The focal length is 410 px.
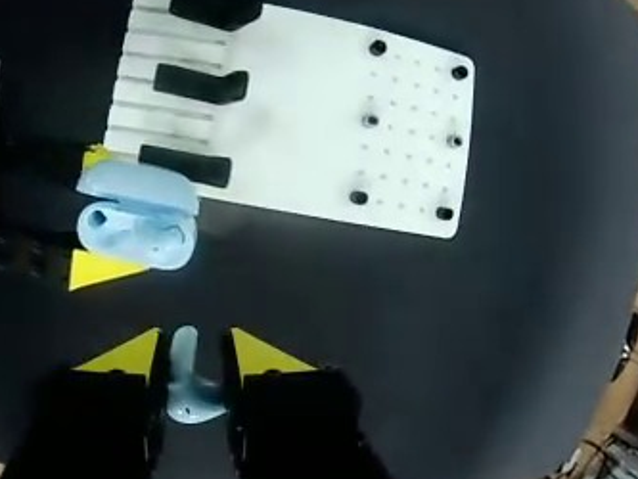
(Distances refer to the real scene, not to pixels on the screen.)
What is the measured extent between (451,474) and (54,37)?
0.604 metres

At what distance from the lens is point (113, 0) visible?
251 millimetres

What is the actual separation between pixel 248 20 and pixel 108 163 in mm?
166

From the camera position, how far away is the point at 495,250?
0.364m

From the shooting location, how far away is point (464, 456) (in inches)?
16.03

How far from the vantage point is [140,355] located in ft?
0.289

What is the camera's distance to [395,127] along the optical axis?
1.033ft

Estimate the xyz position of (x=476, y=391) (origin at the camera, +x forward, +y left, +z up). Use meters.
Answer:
(0.390, -0.175, -0.162)

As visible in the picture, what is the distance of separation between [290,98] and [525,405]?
433 millimetres

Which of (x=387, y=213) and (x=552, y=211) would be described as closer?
(x=387, y=213)

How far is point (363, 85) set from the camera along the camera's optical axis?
303 mm

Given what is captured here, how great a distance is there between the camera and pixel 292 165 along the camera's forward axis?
30.0cm

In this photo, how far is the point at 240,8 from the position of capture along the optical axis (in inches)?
9.52

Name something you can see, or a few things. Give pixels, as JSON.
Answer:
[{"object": "small white earbud", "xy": [184, 374]}]

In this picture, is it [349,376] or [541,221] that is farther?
[541,221]

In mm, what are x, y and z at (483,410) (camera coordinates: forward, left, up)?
(399, -193, -191)

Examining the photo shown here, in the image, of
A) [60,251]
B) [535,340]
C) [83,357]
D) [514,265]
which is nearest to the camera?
[60,251]

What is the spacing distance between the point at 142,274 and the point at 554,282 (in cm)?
41.2
